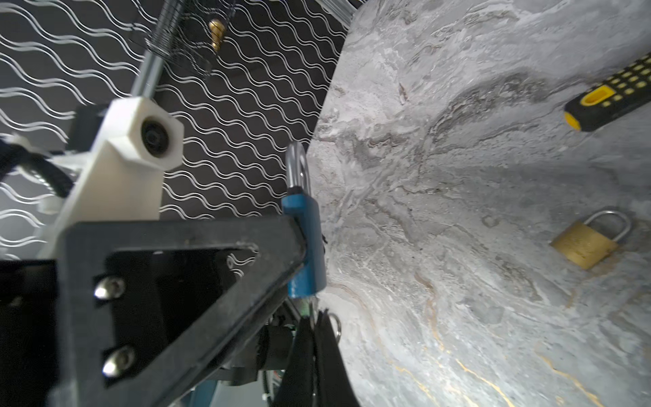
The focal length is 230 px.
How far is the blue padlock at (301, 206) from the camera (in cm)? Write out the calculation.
Real span: about 6.0 cm
Edge pixels: (296, 141), (308, 296)
Span in pixels = sqrt((308 - 296)^2 + (296 - 141)^2) = 155 px
Distance from the camera = focal length * real span / span in pixels = 230 * 6.0 / 155 = 8.9 cm
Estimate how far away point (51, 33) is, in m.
0.419
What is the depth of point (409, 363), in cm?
24.7
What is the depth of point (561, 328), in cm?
16.7
